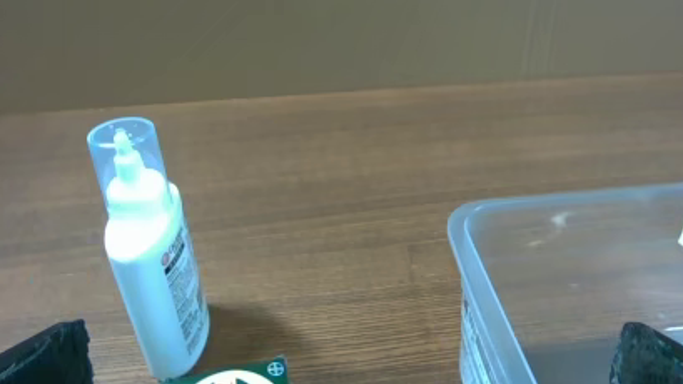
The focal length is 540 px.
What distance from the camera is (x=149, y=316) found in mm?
270

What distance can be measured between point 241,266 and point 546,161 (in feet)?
0.919

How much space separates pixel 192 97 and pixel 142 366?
0.364 metres

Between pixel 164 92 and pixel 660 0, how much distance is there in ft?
1.848

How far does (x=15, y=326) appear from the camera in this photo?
34.0 centimetres

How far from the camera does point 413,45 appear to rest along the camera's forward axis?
0.591 meters

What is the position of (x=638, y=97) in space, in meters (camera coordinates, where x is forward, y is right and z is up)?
(0.576, 0.325, 0.103)

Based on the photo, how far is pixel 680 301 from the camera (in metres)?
0.319

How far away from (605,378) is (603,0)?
449mm

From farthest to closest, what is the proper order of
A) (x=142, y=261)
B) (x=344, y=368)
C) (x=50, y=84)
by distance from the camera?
(x=50, y=84) > (x=344, y=368) > (x=142, y=261)

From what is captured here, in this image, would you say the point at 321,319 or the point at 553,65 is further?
the point at 553,65

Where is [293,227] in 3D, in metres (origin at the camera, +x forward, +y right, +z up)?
(0.412, -0.036, -0.026)

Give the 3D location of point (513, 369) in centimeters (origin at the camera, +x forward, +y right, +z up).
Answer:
(19.5, 6.1, -6.3)

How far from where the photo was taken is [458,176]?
1.509ft

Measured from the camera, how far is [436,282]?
35.4 centimetres

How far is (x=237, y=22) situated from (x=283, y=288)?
32.3 centimetres

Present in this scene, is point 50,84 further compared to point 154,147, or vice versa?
point 50,84

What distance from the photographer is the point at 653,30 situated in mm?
601

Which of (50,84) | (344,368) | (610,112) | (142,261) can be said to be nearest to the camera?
(142,261)

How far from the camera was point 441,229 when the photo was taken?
1.317ft

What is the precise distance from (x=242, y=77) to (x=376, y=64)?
0.490 ft

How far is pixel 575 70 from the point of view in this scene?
0.623 metres

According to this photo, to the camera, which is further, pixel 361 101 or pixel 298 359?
pixel 361 101
